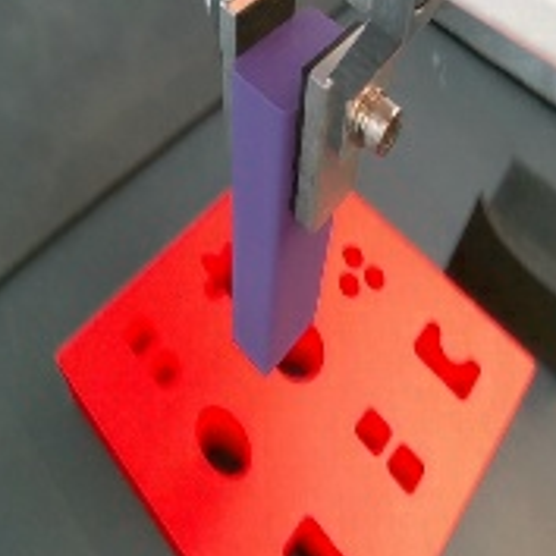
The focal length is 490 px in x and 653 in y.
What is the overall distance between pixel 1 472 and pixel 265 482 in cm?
18.4

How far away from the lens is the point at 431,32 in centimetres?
59.1

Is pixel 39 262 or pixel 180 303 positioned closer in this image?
pixel 180 303

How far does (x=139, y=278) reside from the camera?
343 mm

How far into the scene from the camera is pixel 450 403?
1.060 ft

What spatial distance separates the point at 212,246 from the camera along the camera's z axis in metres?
0.361

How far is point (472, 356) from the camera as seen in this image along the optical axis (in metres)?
0.340

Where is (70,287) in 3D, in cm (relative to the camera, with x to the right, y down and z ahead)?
(-16.9, 0.6, 39.2)

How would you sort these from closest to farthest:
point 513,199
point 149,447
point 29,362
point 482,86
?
point 149,447 < point 29,362 < point 513,199 < point 482,86

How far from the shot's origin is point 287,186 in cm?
13.9

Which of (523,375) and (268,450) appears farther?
(523,375)

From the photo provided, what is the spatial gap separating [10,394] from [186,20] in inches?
11.66

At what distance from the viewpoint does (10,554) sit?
0.304m

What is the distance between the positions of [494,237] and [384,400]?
13.9 cm

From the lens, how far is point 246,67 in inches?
5.08

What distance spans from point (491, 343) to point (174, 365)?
218 mm

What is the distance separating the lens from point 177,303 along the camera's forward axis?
338 mm

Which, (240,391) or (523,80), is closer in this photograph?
(240,391)

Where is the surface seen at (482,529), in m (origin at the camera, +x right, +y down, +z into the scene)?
(0.138, 0.128, 0.340)

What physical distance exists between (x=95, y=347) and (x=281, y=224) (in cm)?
21.3

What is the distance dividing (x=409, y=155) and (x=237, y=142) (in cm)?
38.6

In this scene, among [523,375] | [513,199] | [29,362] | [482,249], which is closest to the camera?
[523,375]

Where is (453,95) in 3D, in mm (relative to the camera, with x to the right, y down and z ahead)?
(192, -149, 541)
